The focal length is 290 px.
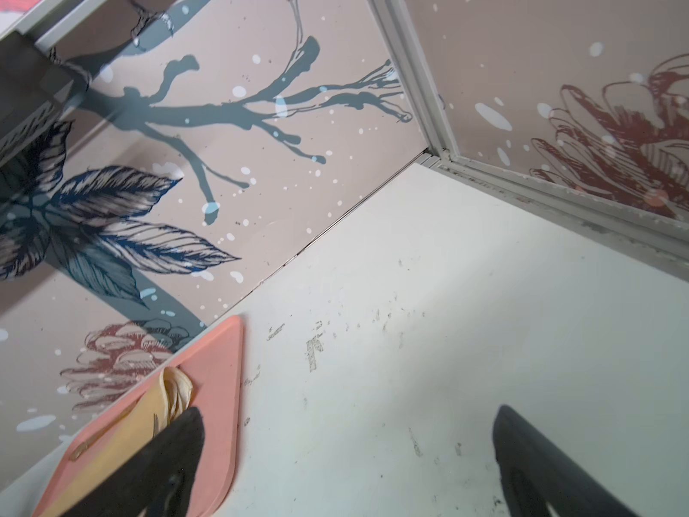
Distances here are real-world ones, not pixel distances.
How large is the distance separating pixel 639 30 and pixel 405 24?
31.3cm

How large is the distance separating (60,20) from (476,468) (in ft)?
1.905

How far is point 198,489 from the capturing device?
30.9 cm

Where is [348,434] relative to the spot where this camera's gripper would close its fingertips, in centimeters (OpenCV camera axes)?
(0.2, 9.8, 16.6)

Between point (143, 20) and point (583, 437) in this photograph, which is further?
point (143, 20)

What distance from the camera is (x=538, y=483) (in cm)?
7.3

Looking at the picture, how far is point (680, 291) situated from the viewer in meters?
0.196

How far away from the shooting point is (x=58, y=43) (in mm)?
370

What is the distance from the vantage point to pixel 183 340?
594mm

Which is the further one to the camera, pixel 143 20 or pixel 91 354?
pixel 91 354

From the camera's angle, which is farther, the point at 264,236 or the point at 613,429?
the point at 264,236

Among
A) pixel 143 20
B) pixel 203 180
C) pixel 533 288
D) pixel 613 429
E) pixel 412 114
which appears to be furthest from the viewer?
pixel 412 114

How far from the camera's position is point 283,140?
1.633 feet

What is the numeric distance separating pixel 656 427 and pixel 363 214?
40.4 cm

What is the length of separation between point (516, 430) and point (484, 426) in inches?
6.02

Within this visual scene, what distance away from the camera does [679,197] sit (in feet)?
0.826

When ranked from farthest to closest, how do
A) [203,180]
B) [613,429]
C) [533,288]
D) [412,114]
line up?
[412,114], [203,180], [533,288], [613,429]

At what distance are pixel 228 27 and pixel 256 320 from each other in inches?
15.98

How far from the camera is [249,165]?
0.501 metres

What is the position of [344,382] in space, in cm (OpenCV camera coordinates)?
(0.0, 11.9, 30.0)

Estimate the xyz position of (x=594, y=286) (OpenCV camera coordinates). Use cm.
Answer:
(19.9, 2.1, 22.8)

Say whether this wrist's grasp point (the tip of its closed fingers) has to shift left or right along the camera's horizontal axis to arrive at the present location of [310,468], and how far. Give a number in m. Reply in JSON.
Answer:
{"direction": "left", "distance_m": 0.032}

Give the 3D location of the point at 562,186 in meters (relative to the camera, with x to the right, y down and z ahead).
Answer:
(0.279, -0.087, 0.366)

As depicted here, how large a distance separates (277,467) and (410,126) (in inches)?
20.76

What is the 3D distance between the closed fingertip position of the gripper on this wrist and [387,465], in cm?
16.9

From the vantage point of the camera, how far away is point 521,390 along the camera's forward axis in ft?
0.691

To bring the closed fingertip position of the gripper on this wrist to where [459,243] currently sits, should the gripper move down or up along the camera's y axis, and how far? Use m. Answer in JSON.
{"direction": "up", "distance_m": 0.067}
